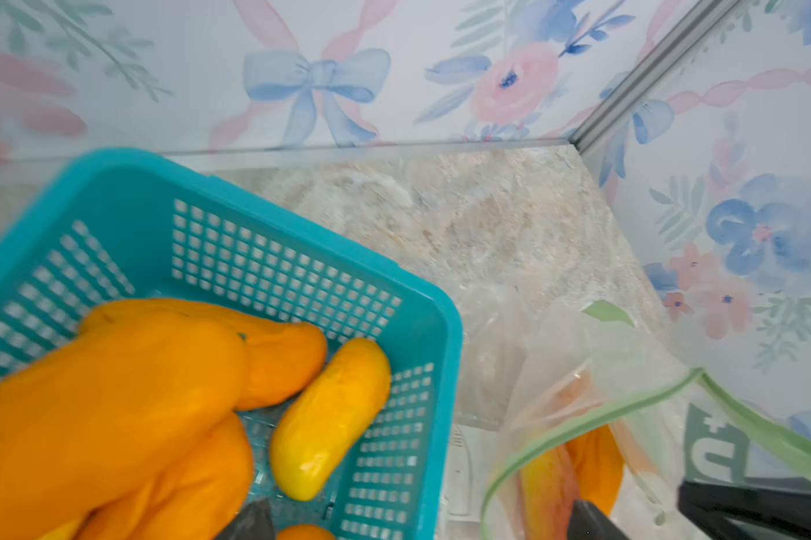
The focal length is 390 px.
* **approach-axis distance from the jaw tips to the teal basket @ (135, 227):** 7 in
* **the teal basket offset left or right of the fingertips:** 8 in to the left
